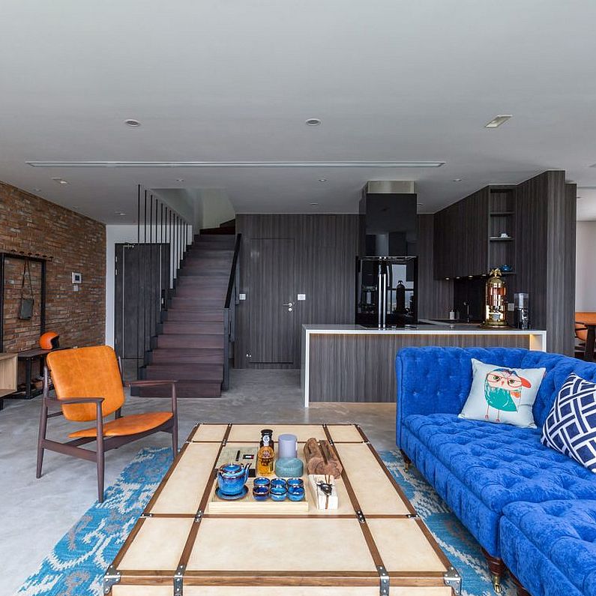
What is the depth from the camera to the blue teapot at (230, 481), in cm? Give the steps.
Opposite edges: (232, 463), (232, 499)
True span parallel to the image plane ≈ 13.9 cm
Span in the image = 499 − 463 = 36 px
Focal length ≈ 450 px
Depth = focal length × true span ÷ span in the image = 450 × 13.9 ÷ 36 = 173.8 cm
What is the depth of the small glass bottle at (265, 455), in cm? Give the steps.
Opposite edges: (265, 428), (265, 477)
True span parallel to the image plane ≈ 21.5 cm
Span in the image = 477 − 428 = 49 px
Depth = focal length × true span ÷ span in the image = 450 × 21.5 ÷ 49 = 197.4 cm
